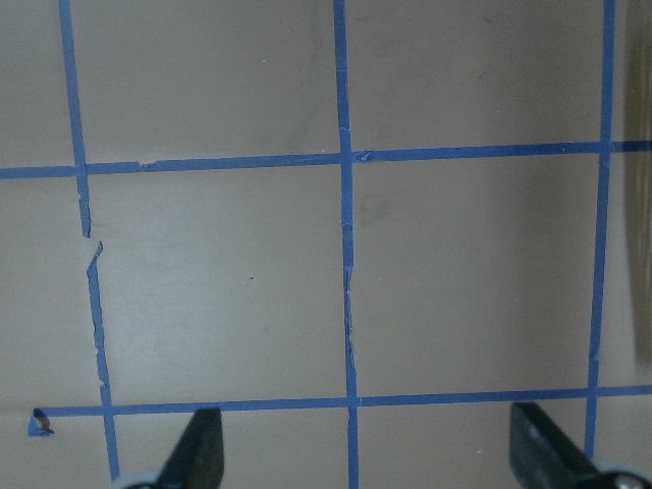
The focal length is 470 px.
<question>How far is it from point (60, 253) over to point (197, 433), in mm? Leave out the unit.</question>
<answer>391</answer>
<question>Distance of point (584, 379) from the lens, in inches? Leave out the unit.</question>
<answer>18.4</answer>
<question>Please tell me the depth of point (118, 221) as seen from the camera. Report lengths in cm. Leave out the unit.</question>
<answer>44.2</answer>
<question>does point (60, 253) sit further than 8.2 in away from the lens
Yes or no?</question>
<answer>Yes.</answer>
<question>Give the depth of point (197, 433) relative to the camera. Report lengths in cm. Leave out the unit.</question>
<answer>12.7</answer>
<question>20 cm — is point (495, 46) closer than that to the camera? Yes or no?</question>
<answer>No.</answer>
